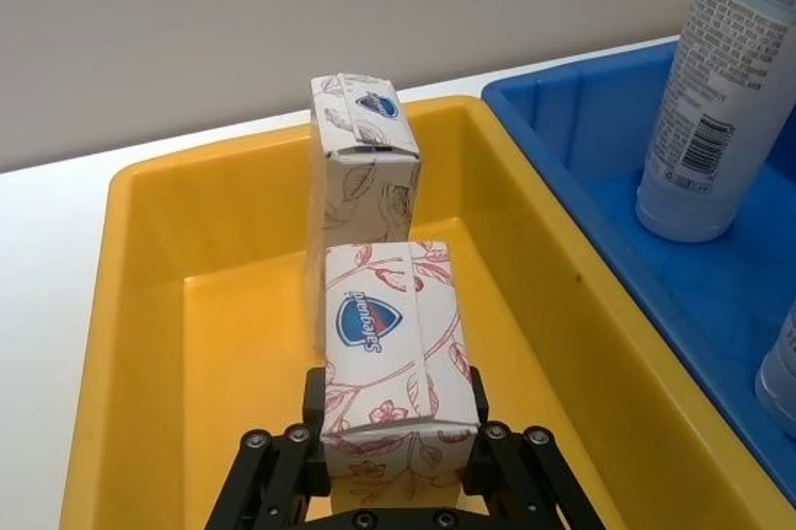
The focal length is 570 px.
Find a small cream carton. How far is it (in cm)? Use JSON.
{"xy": [400, 423], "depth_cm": 14.2}
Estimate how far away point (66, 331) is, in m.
0.29
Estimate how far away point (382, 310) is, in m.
0.15
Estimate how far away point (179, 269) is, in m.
0.29
